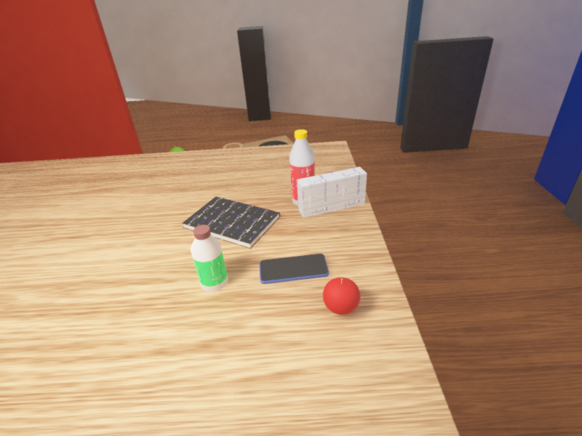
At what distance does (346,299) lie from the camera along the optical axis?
619mm

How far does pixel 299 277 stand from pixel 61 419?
44.2 centimetres

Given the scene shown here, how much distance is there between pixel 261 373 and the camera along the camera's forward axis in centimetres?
56.9

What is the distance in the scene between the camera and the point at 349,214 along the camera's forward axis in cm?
91.4

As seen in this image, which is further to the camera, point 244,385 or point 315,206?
point 315,206

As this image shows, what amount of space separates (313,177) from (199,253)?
359 mm

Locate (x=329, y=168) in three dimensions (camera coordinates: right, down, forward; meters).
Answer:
(0.119, -0.153, 1.125)

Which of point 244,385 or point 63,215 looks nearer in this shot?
point 244,385

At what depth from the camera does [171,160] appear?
1241 mm

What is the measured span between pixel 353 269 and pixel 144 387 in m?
0.434

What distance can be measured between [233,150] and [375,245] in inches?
26.86

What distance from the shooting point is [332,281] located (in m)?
0.644

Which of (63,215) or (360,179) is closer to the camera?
(360,179)

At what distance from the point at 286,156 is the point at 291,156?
0.327 meters

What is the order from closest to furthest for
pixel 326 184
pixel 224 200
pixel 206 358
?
1. pixel 206 358
2. pixel 326 184
3. pixel 224 200

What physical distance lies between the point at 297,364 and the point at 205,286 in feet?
0.808

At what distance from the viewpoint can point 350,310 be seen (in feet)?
2.061

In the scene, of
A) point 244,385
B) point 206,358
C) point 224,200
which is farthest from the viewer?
point 224,200

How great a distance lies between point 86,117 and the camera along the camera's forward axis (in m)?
1.817

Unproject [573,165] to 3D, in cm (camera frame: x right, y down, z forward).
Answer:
(179.9, -33.6, 230.0)

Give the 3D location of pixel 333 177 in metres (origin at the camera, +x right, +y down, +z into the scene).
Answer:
(0.105, -0.099, 0.888)

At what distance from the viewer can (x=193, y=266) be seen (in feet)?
2.585

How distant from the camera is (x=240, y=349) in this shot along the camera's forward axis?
1.993 ft
